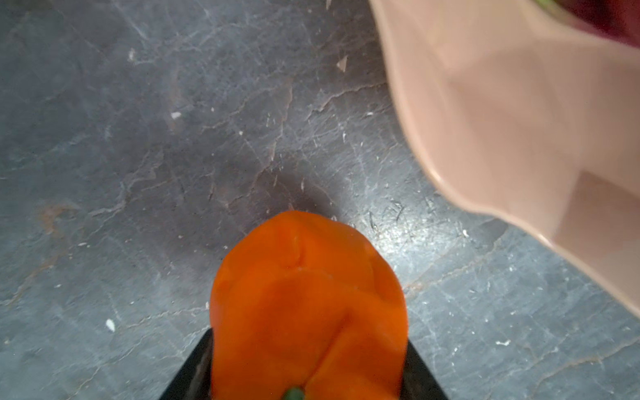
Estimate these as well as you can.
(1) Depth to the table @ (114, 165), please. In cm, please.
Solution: 12 cm
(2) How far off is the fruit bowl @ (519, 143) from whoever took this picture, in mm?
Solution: 104 mm
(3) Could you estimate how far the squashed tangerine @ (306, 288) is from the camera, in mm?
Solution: 73 mm
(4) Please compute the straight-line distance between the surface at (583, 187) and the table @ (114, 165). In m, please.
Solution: 0.19 m
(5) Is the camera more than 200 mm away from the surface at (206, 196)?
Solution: no
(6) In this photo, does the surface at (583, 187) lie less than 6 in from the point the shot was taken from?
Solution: yes
